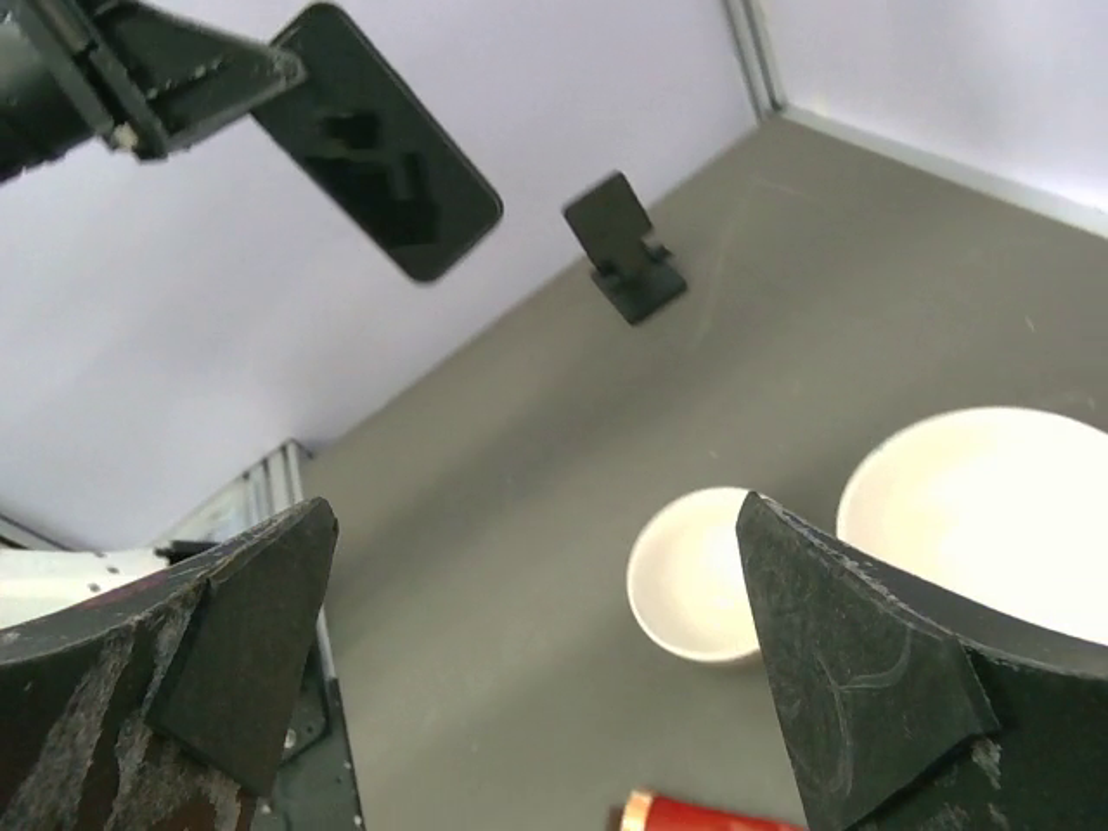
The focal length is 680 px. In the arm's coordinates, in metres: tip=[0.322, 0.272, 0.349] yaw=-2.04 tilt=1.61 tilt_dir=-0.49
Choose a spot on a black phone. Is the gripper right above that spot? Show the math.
Black phone: at (352, 125)
Going straight down, the gripper lands at: (796, 827)
Error right in the image ≈ -0.117 m
Error up in the image ≈ 0.294 m
Image right, in the arm's axes = (cos(yaw), sin(yaw)) = (cos(-2.04), sin(-2.04)) = (-0.452, -0.892)
Image up, in the arm's axes = (-sin(yaw), cos(yaw)) = (0.892, -0.452)
Move = error right × image right + error up × image up = -0.117 × (-0.452, -0.892) + 0.294 × (0.892, -0.452) = (0.315, -0.029) m
New position = tip + move = (0.322, 0.272) + (0.315, -0.029) = (0.637, 0.243) m
Length of the move = √(0.315² + (-0.029)²) = 0.316 m
Lined up (within 0.02 m)? 0.316 ≥ 0.02, so no
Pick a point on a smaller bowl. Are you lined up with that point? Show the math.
Smaller bowl: at (686, 587)
Going straight down, the gripper lands at: (796, 827)
Error right in the image ≈ -0.036 m
Error up in the image ≈ 0.144 m
Image right, in the arm's axes = (cos(yaw), sin(yaw)) = (cos(-2.04), sin(-2.04)) = (-0.452, -0.892)
Image up, in the arm's axes = (-sin(yaw), cos(yaw)) = (0.892, -0.452)
Move = error right × image right + error up × image up = -0.036 × (-0.452, -0.892) + 0.144 × (0.892, -0.452) = (0.145, -0.033) m
New position = tip + move = (0.322, 0.272) + (0.145, -0.033) = (0.467, 0.239) m
Length of the move = √(0.145² + (-0.033)²) = 0.149 m
Lined up (within 0.02 m)? 0.149 ≥ 0.02, so no
